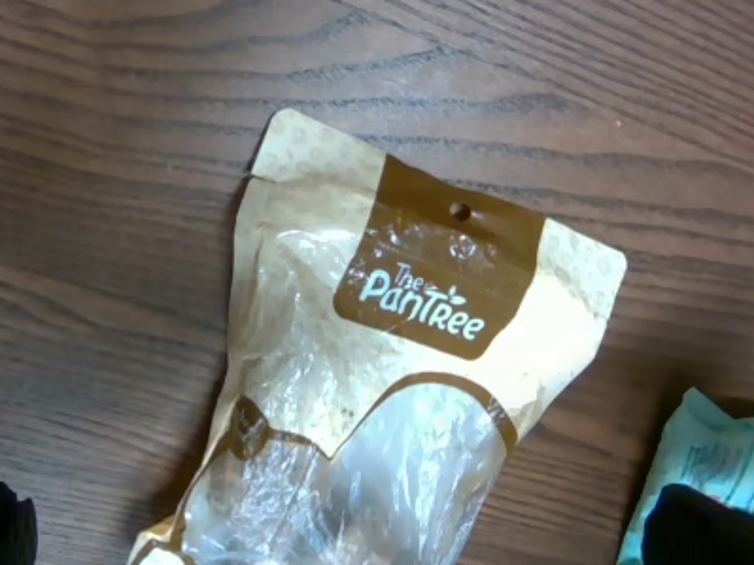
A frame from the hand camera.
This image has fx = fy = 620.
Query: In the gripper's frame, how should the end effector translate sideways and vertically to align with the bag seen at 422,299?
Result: right 0.038 m; down 0.026 m
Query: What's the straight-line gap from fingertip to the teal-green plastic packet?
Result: 0.246 m
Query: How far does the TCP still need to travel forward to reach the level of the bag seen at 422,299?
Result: 0.132 m
